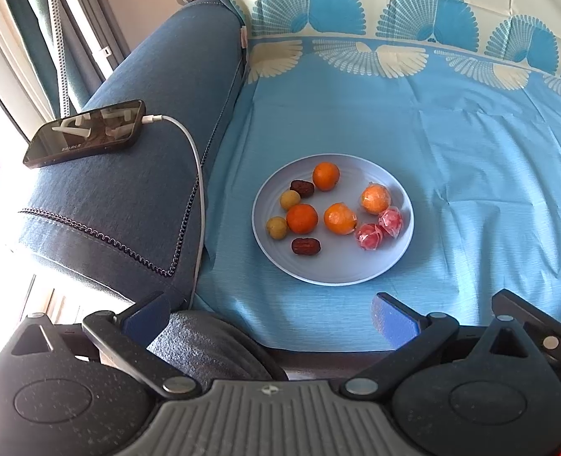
In this photo, does the plate at [277, 262] lie less than 9 inches from the point the shot was taken from?
[A] No [B] Yes
A
quick check: the cloth at [469, 175] or the phone at [83, 133] closer to cam?
[A] the cloth [B] the phone
B
Give me the range from the camera to point [154, 111].
[A] 3.1 inches [B] 13.5 inches [C] 6.5 inches
B
Which is further into the scene, point [225, 175] or point [298, 311]?
[A] point [298, 311] [B] point [225, 175]
B
depth check: point [441, 249] vs point [417, 164], which is farther
[A] point [417, 164] [B] point [441, 249]
A
What is the true 3D distance from point [441, 249] to the cloth at [469, 175]?
[A] 6.0 inches [B] 32.2 inches [C] 10.5 inches [D] 18.4 inches
A
